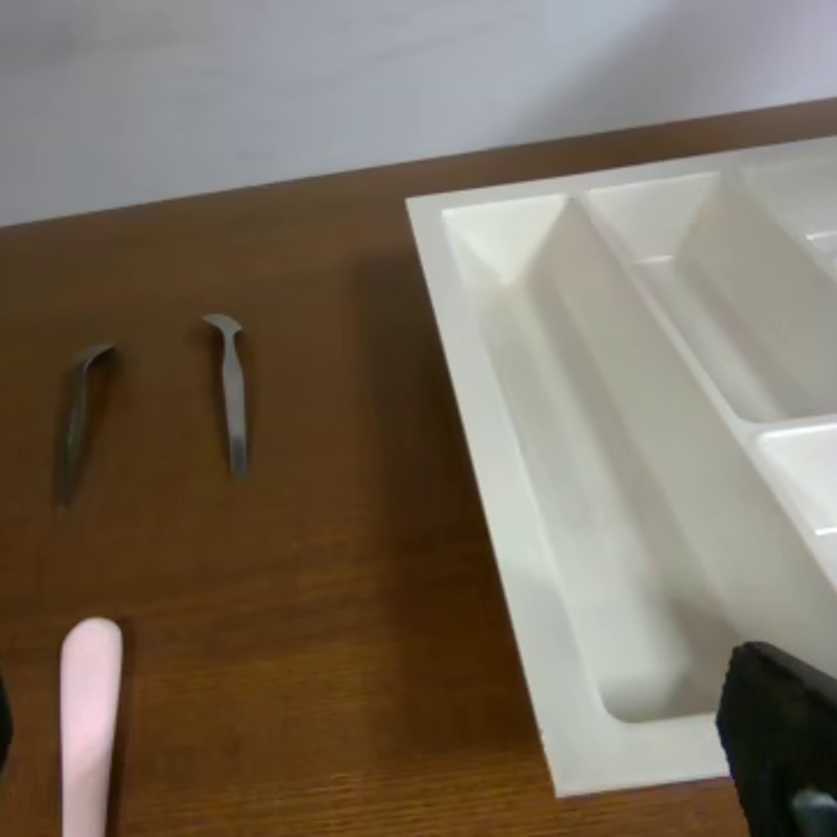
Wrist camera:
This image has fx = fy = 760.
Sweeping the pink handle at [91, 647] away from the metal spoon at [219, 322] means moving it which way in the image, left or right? left
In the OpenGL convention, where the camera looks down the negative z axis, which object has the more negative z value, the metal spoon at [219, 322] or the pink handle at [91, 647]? the metal spoon
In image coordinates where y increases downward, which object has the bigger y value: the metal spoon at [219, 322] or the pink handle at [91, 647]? the pink handle
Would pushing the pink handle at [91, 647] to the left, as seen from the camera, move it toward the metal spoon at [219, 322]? no
